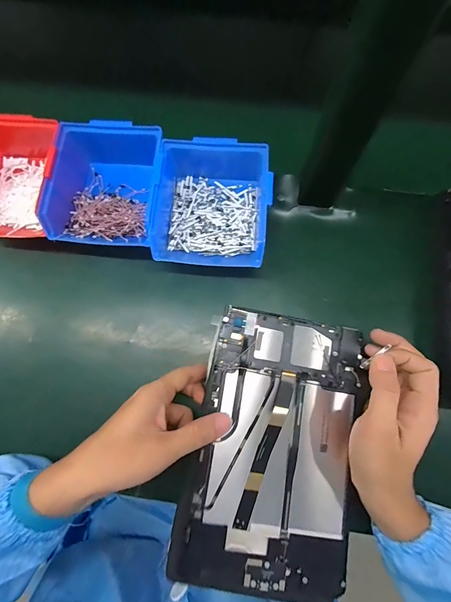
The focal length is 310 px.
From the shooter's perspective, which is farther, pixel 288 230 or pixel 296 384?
pixel 288 230

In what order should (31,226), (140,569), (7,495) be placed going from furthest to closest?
(31,226) > (140,569) > (7,495)

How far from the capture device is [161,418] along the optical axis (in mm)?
260

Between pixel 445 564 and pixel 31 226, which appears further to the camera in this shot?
pixel 31 226

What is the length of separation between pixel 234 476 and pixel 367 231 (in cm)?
36.7

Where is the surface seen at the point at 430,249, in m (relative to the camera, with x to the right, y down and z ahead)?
(0.246, -0.062, 0.369)

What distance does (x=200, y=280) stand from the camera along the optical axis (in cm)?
37.8

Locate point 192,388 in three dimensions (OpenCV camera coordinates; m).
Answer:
(-0.035, 0.093, 0.326)

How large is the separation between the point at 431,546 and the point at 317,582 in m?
0.101

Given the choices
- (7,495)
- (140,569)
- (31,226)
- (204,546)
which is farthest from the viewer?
(31,226)

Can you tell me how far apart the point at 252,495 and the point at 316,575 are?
86 mm

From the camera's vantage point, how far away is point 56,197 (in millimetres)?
351

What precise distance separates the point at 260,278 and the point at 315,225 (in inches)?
3.83

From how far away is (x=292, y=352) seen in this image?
31.2 centimetres

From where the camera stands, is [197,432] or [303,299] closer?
[197,432]

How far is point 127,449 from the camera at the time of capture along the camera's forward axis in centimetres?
23.6

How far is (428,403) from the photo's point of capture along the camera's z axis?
10.18 inches

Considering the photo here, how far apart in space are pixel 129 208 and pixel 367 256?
1.061 ft

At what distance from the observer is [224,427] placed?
263 millimetres

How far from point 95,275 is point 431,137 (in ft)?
1.732

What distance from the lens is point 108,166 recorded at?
41.2cm

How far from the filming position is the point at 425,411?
256 mm

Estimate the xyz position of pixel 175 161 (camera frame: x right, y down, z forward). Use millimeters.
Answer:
(-63, -174, 384)
